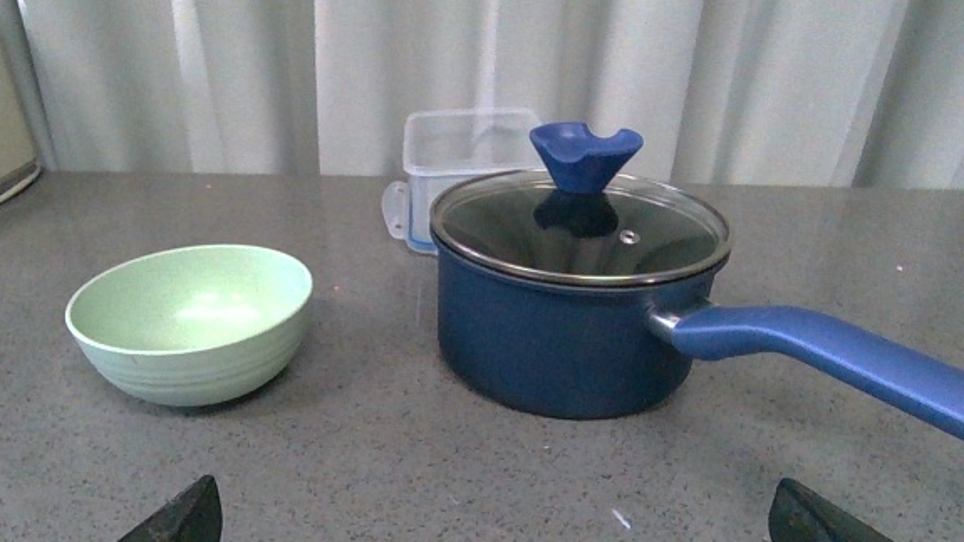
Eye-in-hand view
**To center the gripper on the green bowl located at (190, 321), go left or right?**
Left

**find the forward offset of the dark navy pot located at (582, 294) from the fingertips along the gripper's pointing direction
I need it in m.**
0.214 m

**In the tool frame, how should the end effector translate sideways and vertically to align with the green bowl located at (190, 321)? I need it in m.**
0.164 m left / 0.134 m down

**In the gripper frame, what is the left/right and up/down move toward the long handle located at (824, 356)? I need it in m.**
0.146 m right / 0.064 m down

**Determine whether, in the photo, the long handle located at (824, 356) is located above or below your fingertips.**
Above

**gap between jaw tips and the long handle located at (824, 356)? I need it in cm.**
21.7 cm

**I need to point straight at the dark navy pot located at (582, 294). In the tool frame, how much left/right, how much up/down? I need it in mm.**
65 mm right / 70 mm down

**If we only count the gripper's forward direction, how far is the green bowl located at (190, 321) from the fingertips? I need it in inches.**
12.1 in

